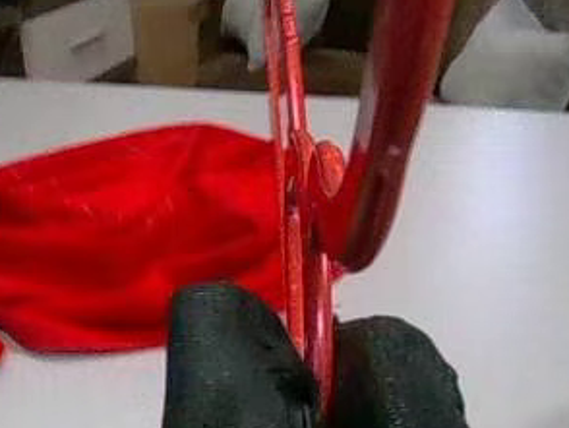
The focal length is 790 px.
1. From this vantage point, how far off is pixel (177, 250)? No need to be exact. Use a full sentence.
From where the picture was taken, pixel (177, 250) is about 391mm away.
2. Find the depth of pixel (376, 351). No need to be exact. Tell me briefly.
Looking through the camera, pixel (376, 351) is about 79mm away.
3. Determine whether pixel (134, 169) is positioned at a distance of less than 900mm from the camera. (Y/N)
Y.
